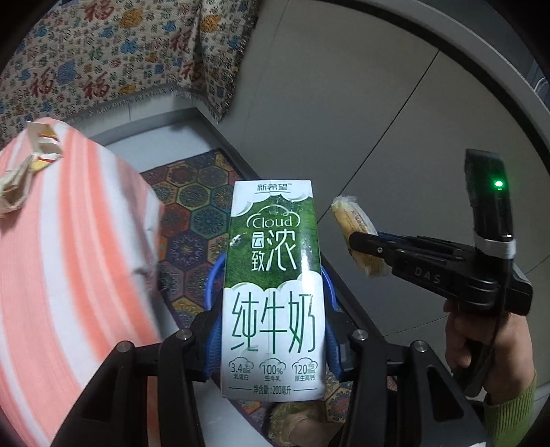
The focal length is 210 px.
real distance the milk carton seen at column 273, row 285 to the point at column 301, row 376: 0.05 m.
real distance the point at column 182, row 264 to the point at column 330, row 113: 0.57 m.
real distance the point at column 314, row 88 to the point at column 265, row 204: 0.44 m.
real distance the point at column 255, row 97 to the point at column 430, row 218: 0.59 m.
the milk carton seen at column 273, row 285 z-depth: 0.10 m.
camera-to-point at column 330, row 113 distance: 0.40 m.
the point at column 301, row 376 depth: 0.08 m.
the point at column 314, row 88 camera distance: 0.39 m.
